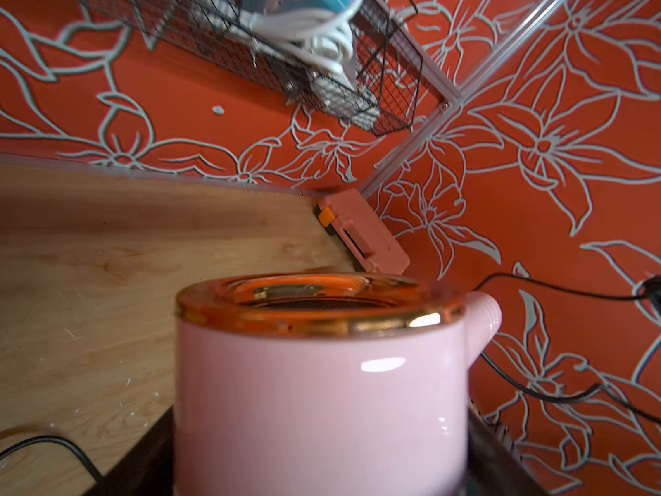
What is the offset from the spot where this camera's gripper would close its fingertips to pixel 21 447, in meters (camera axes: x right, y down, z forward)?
(-0.251, 0.106, 0.125)

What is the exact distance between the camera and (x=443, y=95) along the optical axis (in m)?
0.71

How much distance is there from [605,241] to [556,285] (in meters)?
0.12

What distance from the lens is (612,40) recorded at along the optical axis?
23.24 inches

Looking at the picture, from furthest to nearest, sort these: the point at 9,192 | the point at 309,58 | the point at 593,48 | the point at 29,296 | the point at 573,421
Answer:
1. the point at 573,421
2. the point at 593,48
3. the point at 9,192
4. the point at 29,296
5. the point at 309,58

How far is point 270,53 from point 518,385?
0.88 metres

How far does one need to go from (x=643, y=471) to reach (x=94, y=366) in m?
1.00

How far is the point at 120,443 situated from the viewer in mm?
275

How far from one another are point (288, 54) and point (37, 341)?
14.54 inches

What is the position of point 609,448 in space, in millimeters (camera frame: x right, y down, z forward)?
(602, 406, 641)

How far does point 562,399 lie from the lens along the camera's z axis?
0.69 metres

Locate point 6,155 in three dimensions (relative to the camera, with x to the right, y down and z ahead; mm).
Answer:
(-418, -112, 335)

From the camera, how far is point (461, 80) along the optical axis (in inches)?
28.95

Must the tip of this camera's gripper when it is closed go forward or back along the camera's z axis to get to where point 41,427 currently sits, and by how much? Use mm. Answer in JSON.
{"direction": "forward", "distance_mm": 150}

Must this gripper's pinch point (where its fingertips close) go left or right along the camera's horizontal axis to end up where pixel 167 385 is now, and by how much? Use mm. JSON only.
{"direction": "left", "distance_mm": 190}

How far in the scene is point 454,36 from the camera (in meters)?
0.59

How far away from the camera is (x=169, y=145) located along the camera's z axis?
1.522 feet

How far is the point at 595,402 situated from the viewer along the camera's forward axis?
65.1 cm

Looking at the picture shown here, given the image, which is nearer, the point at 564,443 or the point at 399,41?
the point at 399,41

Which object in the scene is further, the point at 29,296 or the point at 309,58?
the point at 29,296

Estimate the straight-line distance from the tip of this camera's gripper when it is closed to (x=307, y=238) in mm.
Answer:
565

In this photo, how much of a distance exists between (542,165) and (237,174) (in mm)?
711

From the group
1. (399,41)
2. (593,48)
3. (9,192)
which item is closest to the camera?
(9,192)

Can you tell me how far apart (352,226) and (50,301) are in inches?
22.21

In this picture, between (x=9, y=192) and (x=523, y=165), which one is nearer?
(x=9, y=192)

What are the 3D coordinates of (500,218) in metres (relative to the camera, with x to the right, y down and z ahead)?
(0.437, -0.072, 0.739)

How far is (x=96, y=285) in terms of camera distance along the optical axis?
1.084 feet
